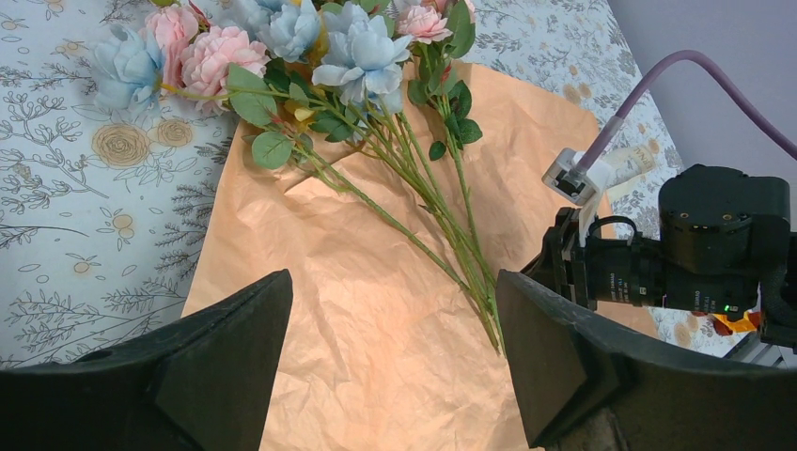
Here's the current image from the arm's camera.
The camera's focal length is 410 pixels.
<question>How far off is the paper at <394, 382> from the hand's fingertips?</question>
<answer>The paper at <394, 382> is located 10.1 inches from the end effector's fingertips.</answer>
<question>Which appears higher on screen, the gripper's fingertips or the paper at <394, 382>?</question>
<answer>The gripper's fingertips are higher in the photo.</answer>
